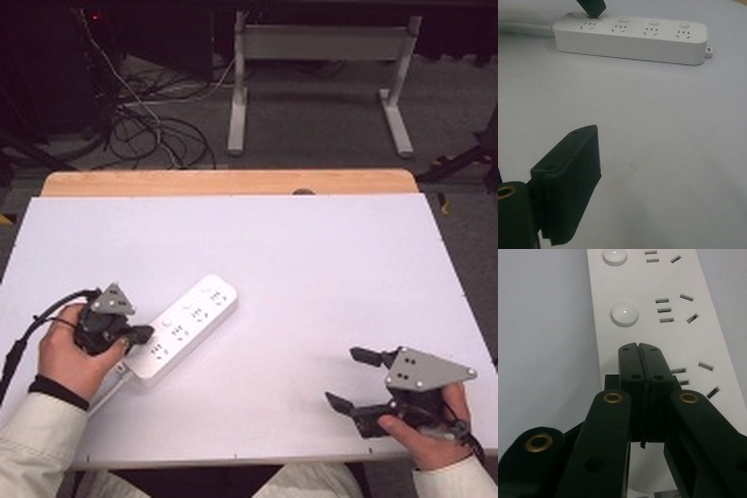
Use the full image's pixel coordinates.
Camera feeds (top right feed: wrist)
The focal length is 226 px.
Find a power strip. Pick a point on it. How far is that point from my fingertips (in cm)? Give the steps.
Where the fingertips would meet: pixel (670, 137), depth ≈ 11.2 cm
Power strip: pixel (633, 33), depth ≈ 28.5 cm
Forward = object depth - fingertip depth = 28.5 - 11.2 = 17.3 cm
Right of the fingertips ≈ -3.3 cm
Down from the fingertips ≈ -12.1 cm
Total distance = √(forward² + right² + down²) = √(17.3² + (-3.3)² + (-12.1)²) = 21.4 cm
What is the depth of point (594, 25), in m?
0.300
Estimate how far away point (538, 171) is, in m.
0.065
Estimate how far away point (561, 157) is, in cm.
7.3
